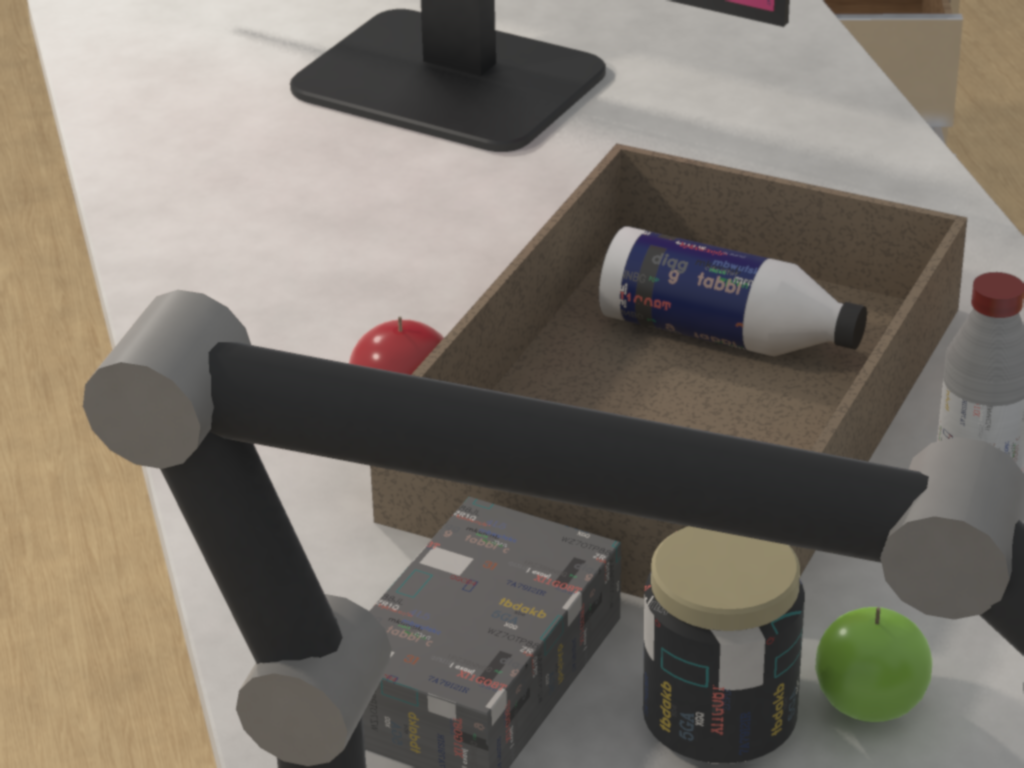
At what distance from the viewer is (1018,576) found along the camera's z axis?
3.670ft

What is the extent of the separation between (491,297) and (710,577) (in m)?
0.36

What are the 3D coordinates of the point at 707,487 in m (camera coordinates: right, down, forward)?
(0.088, 0.047, 1.125)

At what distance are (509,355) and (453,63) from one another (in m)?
0.43

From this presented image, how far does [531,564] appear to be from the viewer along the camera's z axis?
1.43 meters

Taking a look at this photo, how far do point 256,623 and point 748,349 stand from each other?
1.924 ft

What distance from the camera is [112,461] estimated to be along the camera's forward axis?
3006 mm

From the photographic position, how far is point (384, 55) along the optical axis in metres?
2.06

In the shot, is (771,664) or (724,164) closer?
(771,664)

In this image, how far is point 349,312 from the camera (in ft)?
5.76

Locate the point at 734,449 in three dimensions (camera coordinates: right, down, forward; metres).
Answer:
(0.101, 0.030, 1.133)

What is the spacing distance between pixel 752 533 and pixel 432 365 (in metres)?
0.47

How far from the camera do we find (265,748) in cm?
122.1

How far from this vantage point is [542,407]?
113.7cm

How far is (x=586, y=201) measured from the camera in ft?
5.73

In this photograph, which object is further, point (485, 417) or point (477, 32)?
point (477, 32)

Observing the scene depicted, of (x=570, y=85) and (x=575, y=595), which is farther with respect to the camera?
(x=570, y=85)
